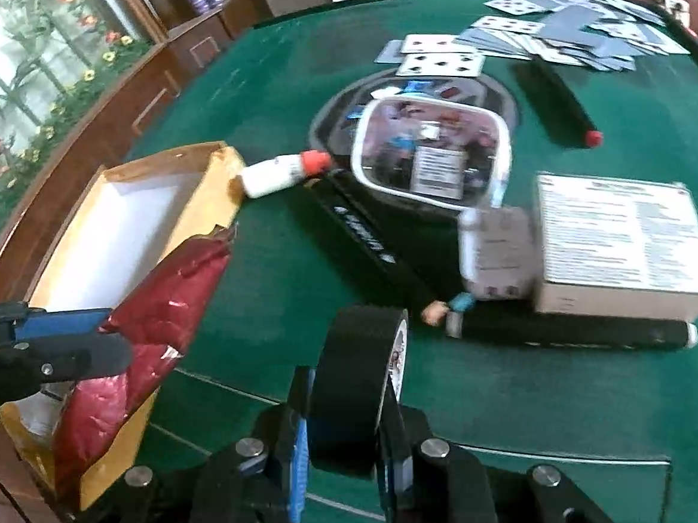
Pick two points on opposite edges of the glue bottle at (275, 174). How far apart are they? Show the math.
Physical size ≈ 7.4 cm
Endpoints: (241, 186), (330, 156)
Size in pixels = √((330 - 241)² + (186 - 156)²) = 94 px
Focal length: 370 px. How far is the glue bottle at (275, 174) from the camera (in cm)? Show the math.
Distance = focal length · physical size / size in pixels = 370 · 7.4 / 94 = 29.1 cm
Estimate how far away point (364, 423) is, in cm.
8.8
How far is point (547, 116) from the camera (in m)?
0.25
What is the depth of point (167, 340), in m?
0.14
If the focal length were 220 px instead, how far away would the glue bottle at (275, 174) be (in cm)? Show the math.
Distance = focal length · physical size / size in pixels = 220 · 7.4 / 94 = 17.3 cm
